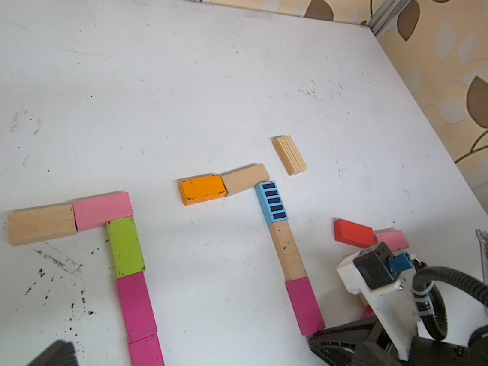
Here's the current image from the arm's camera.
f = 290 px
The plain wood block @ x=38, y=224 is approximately 3 cm in width.
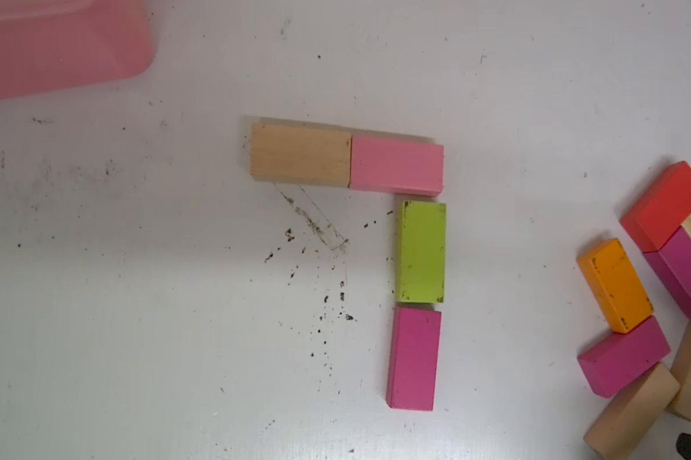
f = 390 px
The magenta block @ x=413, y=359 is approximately 3 cm in width.
